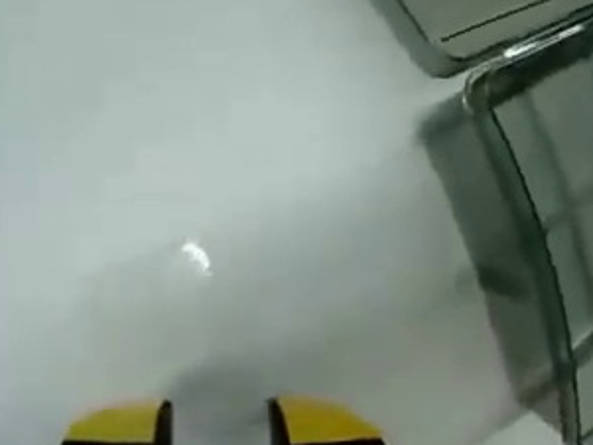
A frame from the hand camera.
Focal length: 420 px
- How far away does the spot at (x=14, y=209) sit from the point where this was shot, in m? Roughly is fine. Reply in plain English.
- 0.12 metres.
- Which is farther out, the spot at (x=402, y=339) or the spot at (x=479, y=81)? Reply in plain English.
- The spot at (x=402, y=339) lies farther out.
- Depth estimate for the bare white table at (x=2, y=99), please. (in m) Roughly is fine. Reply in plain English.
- The camera is 0.12 metres from the bare white table at (x=2, y=99).
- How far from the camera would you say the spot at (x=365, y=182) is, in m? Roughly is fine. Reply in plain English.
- Somewhere near 0.13 metres.
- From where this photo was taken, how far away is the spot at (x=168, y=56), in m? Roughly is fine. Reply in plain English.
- Maybe 0.13 metres.
